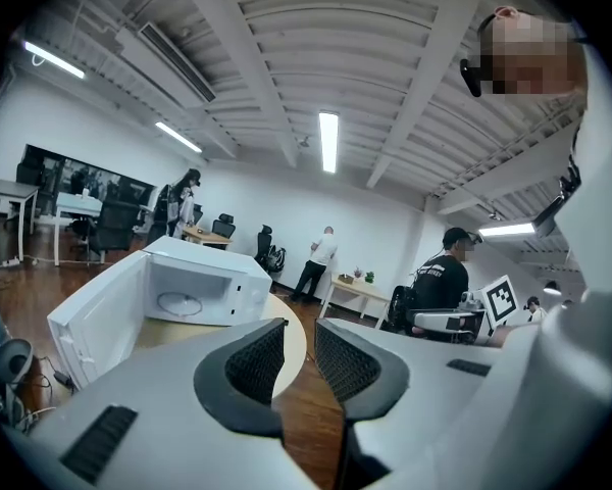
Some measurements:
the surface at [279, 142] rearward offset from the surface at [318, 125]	0.34 m.
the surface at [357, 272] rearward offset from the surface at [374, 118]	1.29 m.
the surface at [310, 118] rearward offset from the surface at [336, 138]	0.49 m.
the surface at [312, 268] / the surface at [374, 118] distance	2.54 m.
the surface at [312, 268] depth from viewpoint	2.77 m.
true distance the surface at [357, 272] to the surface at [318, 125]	2.70 m.
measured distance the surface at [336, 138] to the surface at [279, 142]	1.38 m.
